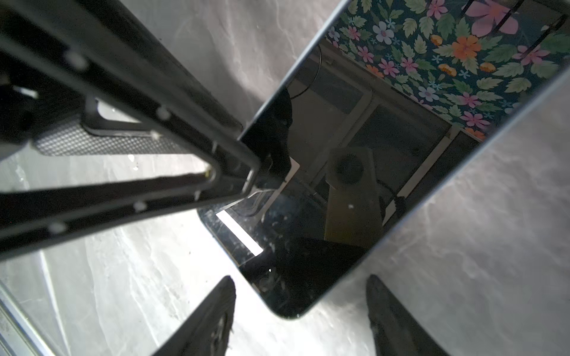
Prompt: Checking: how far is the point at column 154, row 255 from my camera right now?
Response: roughly 127 millimetres

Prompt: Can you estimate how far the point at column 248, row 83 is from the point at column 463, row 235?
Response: roughly 118 millimetres

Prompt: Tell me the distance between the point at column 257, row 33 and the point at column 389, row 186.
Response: roughly 94 millimetres

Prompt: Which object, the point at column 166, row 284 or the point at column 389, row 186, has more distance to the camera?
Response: the point at column 166, row 284

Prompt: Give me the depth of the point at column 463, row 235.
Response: roughly 84 millimetres

